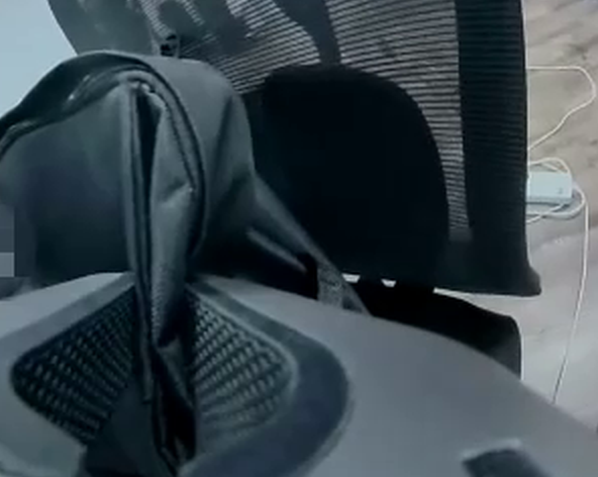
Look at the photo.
i need the depth for the spot at (320, 96)
A rough figure will do. Tell me briefly.
Answer: Estimated at 9 in.
Depth reading at the spot at (425, 142)? A rough figure will do. Answer in a sentence.
Answer: The spot at (425, 142) sits about 9 in away.
When you look at this picture and think about how far things are from the camera, which would you say is nearer, the spot at (281, 110) or the spot at (366, 89)? Answer in a sentence.
Answer: Pretty sure it's the spot at (366, 89).
At what distance from the camera does the spot at (314, 104) appear? A rough figure will do. Answer in a sentence.
Answer: It's roughly 10 in from the lens.
what is distance between the spot at (366, 89) and the spot at (235, 41)
A rough figure will do. Tell me briefly.
Answer: Approximately 5 in.
Could you estimate how far the spot at (235, 41) is from the camera? A rough figure will do. Tell me briefly.
Answer: About 9 in from the camera.
Could you estimate how far the spot at (261, 23) is from the camera? A rough figure will do. Tell me briefly.
Answer: Approximately 8 in.
